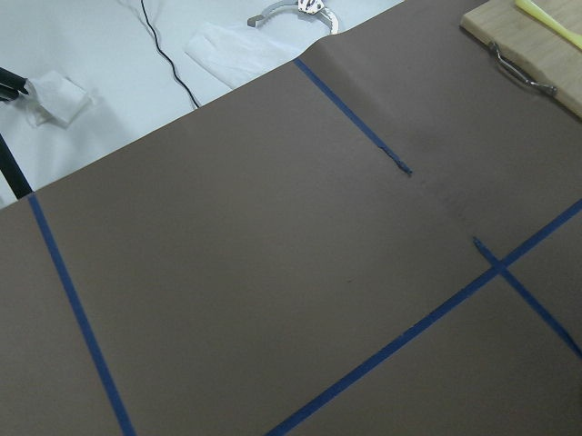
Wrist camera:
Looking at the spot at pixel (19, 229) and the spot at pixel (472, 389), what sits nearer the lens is the spot at pixel (472, 389).
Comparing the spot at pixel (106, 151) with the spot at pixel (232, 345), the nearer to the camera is the spot at pixel (232, 345).
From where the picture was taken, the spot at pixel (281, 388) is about 41.0 cm away.
